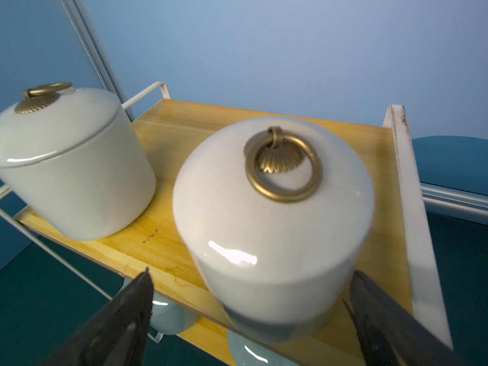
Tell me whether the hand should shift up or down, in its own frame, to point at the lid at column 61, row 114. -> up
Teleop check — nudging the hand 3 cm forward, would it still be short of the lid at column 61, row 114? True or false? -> True
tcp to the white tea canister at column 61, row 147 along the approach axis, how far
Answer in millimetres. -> 44
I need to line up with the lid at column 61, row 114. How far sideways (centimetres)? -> left by 10.4
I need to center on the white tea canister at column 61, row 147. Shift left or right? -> left
